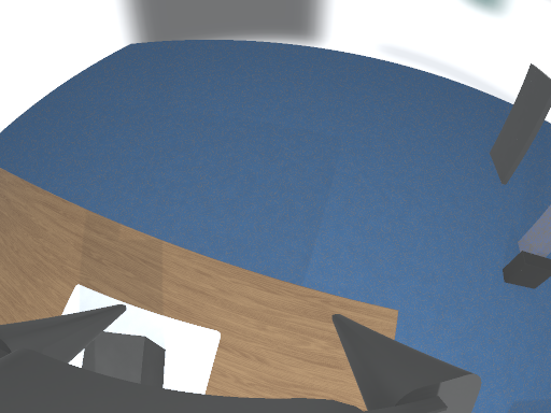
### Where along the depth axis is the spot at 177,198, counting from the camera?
1.72 m.

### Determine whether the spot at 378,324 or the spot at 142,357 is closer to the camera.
The spot at 142,357.

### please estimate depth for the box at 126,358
0.34 m.

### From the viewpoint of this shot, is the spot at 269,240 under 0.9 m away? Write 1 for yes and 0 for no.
0

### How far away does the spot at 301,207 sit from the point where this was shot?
1.68 m.

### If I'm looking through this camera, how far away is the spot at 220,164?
1.94 m.

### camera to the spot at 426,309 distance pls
1.22 m.

